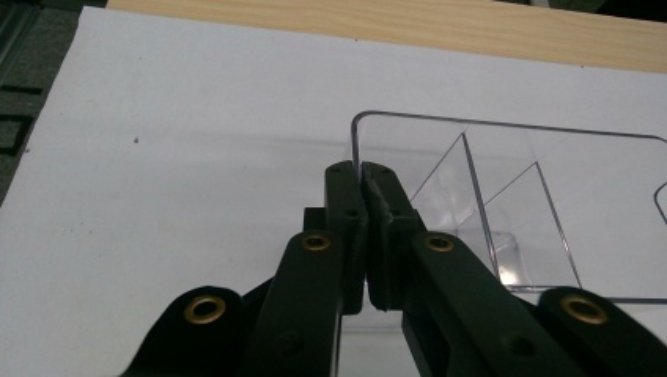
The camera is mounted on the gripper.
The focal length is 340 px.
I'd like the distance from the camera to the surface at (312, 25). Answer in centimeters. Roughly 29.1 cm.
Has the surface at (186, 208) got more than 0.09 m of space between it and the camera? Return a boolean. true
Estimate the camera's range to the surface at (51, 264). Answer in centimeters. Its depth is about 17.7 cm.
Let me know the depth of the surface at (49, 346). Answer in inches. Approximately 6.4 in.
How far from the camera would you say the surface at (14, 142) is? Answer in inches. The surface at (14, 142) sits about 33.1 in away.
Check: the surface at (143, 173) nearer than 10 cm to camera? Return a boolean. false
